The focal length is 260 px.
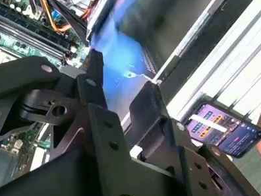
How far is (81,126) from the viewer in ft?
0.301

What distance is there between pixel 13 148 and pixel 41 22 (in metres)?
0.228

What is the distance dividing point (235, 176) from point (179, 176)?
0.031m

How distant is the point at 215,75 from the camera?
0.460 meters

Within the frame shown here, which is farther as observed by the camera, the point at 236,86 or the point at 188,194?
the point at 236,86

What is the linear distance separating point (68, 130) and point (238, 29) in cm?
39.0

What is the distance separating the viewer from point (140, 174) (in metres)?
0.078

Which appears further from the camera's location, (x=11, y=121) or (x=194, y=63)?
(x=194, y=63)

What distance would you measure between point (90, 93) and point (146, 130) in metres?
0.038

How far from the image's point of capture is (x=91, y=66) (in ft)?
0.439

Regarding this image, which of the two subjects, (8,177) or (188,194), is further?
(8,177)

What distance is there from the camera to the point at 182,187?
8.5 centimetres

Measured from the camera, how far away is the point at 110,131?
0.285 feet

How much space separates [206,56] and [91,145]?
19.0cm

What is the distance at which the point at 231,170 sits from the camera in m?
0.112

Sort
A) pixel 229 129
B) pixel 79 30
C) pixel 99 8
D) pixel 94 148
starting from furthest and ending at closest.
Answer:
pixel 229 129, pixel 79 30, pixel 99 8, pixel 94 148

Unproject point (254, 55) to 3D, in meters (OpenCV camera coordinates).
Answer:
(0.202, -0.070, 0.449)

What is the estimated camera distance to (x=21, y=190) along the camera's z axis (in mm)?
60

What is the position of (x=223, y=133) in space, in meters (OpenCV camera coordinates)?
(0.174, 0.066, 0.512)

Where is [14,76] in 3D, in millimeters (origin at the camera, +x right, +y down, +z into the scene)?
(-41, -8, 89)

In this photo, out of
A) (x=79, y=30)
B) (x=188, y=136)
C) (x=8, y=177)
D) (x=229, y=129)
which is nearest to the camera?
(x=188, y=136)

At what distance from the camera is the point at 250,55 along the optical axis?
448 mm
